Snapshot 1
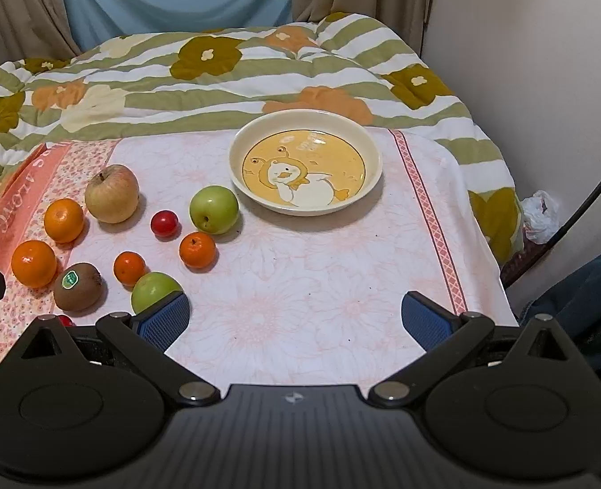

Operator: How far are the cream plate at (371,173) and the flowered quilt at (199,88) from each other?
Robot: 69.6 cm
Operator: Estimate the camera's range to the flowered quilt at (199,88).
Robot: 86.4 cm
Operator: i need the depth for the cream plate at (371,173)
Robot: 40.9 cm
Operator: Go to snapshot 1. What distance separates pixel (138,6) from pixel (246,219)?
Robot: 152.1 cm
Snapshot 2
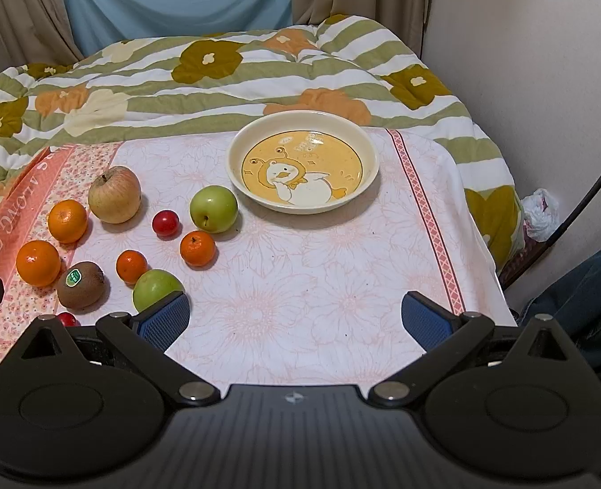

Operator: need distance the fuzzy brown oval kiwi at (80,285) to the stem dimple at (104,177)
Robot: 14.5 cm
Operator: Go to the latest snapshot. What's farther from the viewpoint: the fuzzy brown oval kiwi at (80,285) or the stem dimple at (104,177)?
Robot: the stem dimple
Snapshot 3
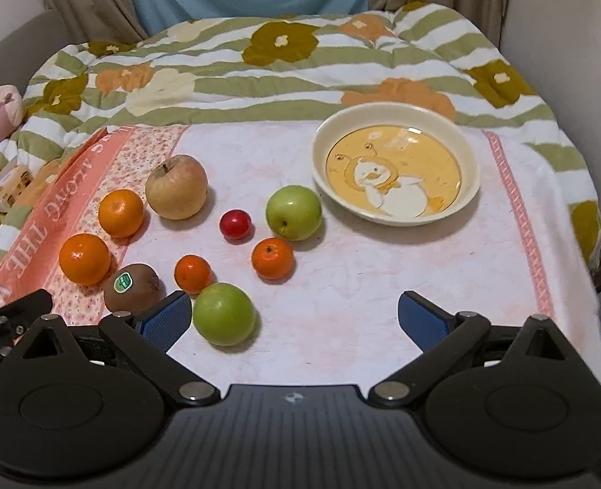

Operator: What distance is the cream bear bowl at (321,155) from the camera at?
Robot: 38.2 cm
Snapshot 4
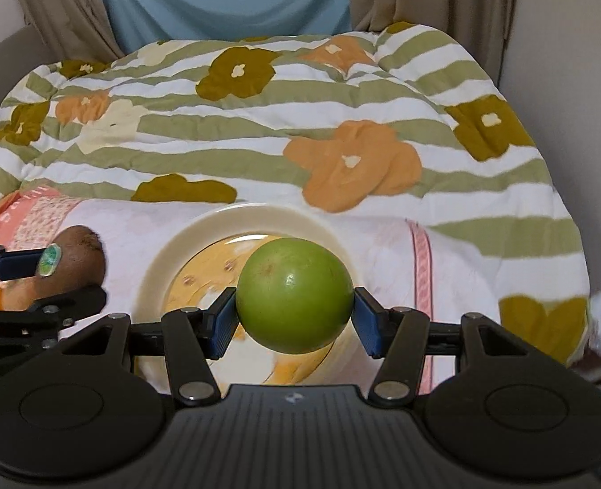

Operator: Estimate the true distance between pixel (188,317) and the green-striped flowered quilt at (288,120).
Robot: 70.6 cm
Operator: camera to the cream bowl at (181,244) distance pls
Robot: 31.1 cm
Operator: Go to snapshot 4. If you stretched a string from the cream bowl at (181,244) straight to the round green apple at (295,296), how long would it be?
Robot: 22.7 cm
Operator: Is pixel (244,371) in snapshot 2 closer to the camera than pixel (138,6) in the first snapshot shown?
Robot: yes
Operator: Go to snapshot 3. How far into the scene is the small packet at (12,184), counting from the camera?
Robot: 65.5 cm
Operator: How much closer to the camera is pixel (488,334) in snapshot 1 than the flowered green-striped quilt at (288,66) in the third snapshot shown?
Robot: 78.4 cm
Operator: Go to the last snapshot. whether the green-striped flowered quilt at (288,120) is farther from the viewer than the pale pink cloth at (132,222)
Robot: yes
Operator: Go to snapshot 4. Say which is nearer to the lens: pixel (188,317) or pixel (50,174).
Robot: pixel (188,317)
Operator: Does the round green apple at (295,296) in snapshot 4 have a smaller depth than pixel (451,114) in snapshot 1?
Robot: yes
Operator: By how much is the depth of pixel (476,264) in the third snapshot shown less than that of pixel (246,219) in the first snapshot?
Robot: 8.7 cm
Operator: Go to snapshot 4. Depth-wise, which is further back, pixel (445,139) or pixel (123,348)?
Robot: pixel (445,139)
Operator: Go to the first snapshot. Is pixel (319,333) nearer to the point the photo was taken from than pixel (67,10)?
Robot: yes
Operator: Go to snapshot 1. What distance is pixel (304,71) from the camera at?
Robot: 89.1 cm
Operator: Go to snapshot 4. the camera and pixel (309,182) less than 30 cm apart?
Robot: no
